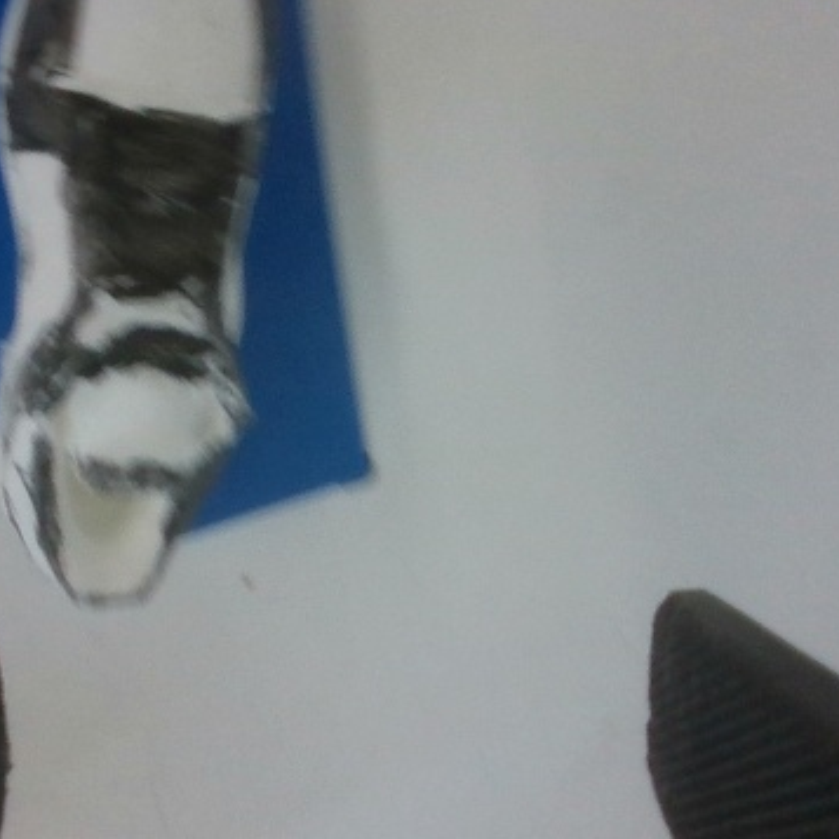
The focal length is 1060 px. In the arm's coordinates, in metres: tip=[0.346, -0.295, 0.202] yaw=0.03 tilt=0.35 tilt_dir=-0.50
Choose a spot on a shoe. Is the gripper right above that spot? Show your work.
Shoe: at (130, 90)
Where the gripper would land: (143, 268)
Gap right in the image ~ 0.003 m
Gap up in the image ~ 0.035 m
Image right, in the arm's axes = (cos(yaw), sin(yaw)) = (cos(0.03), sin(0.03)) = (1.000, 0.030)
Image up, in the arm's axes = (-sin(yaw), cos(yaw)) = (-0.030, 1.000)
Move = gap right * image right + gap up * image up = 0.003 * (1.000, 0.030) + 0.035 * (-0.030, 1.000) = (0.002, 0.035) m
Goal = tip + move = (0.346, -0.295) + (0.002, 0.035) = (0.348, -0.260) m
Distance to move = sqrt(0.002**2 + 0.035**2) = 0.035 m
Lined up (within 0.02 m)? 0.035 >= 0.02, so no
